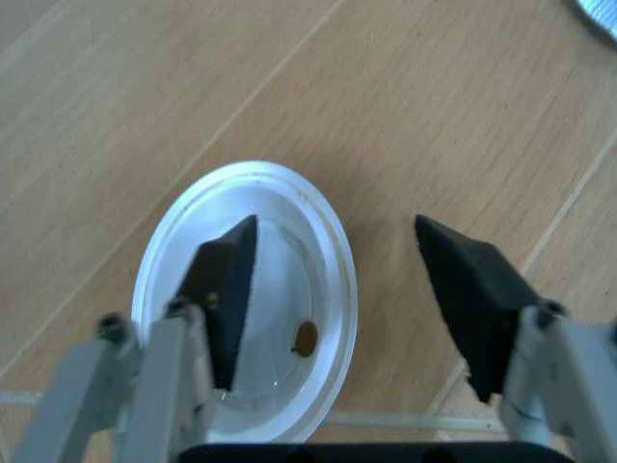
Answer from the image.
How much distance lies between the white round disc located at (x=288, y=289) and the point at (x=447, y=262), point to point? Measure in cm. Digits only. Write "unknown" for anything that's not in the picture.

6

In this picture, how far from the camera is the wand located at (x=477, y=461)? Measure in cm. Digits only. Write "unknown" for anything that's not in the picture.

unknown

